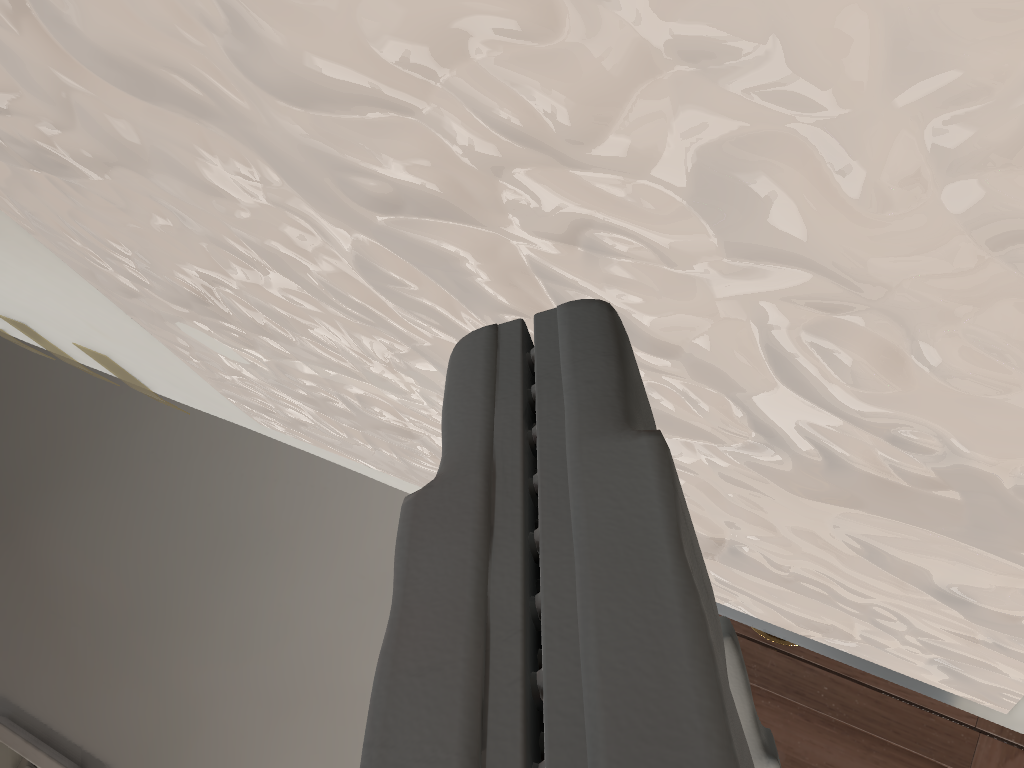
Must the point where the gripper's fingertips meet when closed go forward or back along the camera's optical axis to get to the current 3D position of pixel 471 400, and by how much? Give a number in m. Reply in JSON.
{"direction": "back", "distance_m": 0.036}

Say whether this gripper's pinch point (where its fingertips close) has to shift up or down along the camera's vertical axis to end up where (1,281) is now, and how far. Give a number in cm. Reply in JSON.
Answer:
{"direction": "up", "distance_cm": 3.2}

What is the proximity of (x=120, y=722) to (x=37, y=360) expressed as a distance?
1.057 meters

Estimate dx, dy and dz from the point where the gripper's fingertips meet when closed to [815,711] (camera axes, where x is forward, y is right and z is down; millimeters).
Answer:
(1101, 388, 435)

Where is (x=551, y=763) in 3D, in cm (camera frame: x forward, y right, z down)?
(6.7, 0.3, 2.7)

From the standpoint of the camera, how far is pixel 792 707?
1.260 meters

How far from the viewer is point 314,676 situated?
6.355 ft

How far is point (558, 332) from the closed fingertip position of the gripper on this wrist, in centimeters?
3.0

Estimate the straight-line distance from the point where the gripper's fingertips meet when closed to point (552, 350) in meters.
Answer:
0.032

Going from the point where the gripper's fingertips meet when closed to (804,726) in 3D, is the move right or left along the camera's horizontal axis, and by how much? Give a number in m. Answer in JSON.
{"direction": "right", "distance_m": 0.373}

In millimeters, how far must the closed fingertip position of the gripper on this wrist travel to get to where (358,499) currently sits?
1997

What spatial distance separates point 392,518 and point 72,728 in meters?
0.809

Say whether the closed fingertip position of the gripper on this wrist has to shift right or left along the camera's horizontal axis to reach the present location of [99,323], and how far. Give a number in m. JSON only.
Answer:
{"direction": "left", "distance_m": 0.168}

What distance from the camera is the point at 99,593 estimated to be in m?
2.177

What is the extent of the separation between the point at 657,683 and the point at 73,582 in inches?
94.95

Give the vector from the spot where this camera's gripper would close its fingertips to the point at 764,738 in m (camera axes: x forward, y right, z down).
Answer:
(0.097, 0.058, 0.100)

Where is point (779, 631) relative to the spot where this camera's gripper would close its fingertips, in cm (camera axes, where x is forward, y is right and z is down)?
(18.4, 8.6, 9.5)

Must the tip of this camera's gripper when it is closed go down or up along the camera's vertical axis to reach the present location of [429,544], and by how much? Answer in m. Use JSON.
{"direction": "down", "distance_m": 0.025}

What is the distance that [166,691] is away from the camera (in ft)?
6.614

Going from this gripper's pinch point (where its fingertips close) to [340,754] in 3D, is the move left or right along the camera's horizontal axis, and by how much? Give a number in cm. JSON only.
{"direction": "left", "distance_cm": 33.5}
